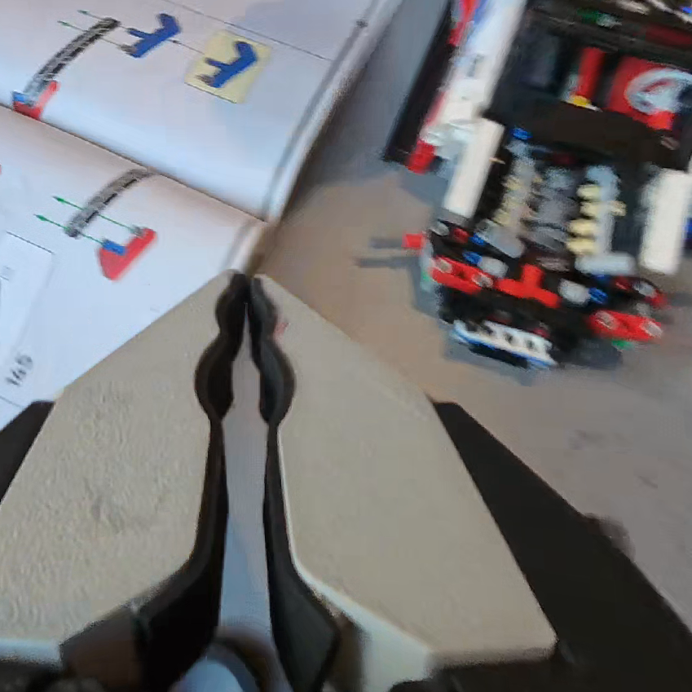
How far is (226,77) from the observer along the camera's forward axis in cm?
27.5

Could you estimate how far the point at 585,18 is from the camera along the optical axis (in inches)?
9.91

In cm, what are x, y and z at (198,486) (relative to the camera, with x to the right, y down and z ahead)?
(-1.9, 1.8, 8.1)

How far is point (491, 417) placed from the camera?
0.914 ft

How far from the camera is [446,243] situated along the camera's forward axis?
268mm

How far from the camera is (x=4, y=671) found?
0.191 ft

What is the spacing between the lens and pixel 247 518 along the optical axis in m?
0.255

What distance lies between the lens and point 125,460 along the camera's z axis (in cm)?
8.2

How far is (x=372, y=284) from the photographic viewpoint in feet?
0.947

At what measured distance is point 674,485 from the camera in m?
0.279

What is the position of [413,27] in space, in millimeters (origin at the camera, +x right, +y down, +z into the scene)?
(29, -155, 327)
